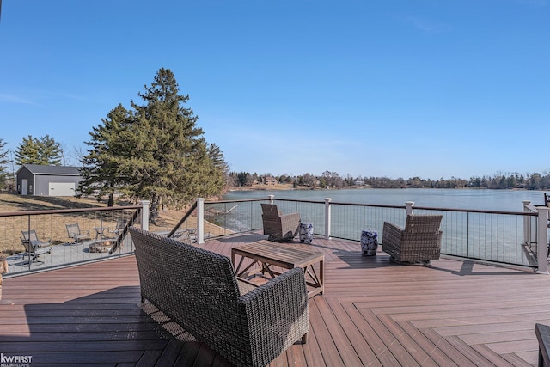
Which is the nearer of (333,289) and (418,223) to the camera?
(333,289)

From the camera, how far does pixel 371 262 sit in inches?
173

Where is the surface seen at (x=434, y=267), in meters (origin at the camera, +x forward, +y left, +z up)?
(4.17, -2.53, -1.33)

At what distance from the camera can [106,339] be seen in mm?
2088

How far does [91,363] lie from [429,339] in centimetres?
254

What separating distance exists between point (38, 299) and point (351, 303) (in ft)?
11.0

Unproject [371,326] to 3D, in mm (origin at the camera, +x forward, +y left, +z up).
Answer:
(2348, -862, -1272)

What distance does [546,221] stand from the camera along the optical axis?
3836 mm

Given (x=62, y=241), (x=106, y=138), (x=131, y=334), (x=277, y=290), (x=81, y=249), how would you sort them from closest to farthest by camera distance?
(x=277, y=290), (x=131, y=334), (x=81, y=249), (x=62, y=241), (x=106, y=138)

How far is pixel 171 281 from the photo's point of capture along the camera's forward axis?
2012mm

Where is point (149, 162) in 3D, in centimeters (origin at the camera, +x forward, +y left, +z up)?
(1500, 712, 117)

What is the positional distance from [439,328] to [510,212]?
2.97m

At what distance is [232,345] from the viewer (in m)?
1.66

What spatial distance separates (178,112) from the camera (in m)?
18.9

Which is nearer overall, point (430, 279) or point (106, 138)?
point (430, 279)

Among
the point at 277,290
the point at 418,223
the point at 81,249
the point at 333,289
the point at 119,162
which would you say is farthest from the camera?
the point at 119,162

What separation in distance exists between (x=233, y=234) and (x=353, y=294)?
3937mm

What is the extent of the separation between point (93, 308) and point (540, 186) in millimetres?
17547

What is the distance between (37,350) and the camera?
1922 millimetres

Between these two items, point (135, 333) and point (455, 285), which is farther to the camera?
point (455, 285)

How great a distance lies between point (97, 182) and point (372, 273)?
18669 millimetres

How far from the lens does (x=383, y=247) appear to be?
4.77 m

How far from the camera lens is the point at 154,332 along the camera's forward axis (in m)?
2.21
